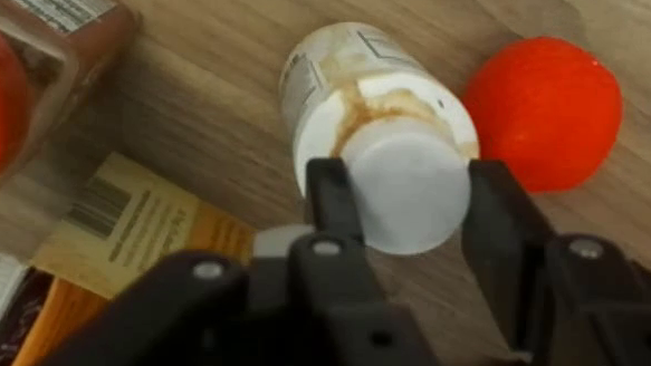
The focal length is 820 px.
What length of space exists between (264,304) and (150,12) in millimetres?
153

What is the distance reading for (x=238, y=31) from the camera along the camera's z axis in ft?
0.829

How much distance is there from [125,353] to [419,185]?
0.080 m

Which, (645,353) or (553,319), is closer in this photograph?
(645,353)

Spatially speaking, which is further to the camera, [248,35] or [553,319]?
[248,35]

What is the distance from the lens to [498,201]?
0.501 ft

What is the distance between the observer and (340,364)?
9.6 centimetres

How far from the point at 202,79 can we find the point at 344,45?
0.061 meters

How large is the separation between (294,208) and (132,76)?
0.225 ft

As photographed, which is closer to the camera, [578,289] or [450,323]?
[578,289]

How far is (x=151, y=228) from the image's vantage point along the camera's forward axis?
0.770 feet

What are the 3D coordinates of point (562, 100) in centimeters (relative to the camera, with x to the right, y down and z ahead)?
(6.2, -2.2, 22.2)

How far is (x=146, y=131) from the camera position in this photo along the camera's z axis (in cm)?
26.4

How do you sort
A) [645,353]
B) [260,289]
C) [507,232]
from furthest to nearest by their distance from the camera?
1. [507,232]
2. [260,289]
3. [645,353]

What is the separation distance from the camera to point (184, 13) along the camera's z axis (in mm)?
250

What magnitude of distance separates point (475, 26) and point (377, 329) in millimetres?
169

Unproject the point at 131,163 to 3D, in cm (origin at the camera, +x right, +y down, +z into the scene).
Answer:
(-6.3, -0.6, 26.2)

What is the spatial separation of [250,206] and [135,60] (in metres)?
0.062

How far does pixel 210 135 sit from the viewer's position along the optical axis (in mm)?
265

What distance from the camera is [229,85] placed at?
0.848ft

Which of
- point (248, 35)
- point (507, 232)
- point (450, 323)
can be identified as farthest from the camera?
point (450, 323)

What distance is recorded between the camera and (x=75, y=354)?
3.98 inches

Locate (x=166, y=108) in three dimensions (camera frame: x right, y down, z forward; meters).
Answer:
(-0.052, -0.024, 0.261)
